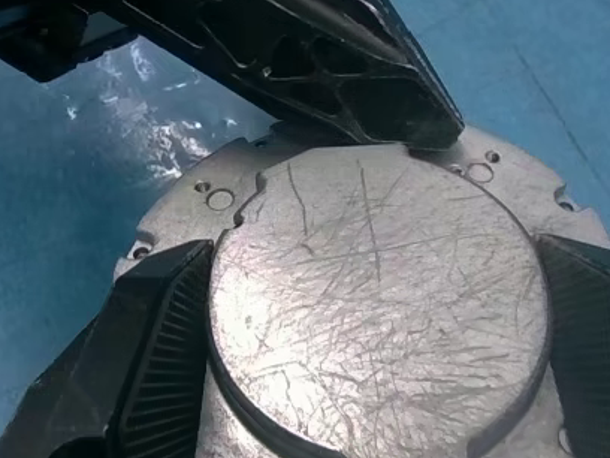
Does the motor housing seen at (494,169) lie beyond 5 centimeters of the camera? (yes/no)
yes

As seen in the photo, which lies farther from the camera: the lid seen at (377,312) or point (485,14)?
point (485,14)

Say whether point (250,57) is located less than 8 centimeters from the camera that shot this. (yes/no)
no

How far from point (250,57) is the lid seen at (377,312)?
roughly 5.2 centimeters

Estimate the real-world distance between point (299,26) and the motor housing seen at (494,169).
roughly 4.6 centimeters

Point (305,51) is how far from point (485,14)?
roughly 12.7 centimeters

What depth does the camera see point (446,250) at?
roughly 9.6 centimeters

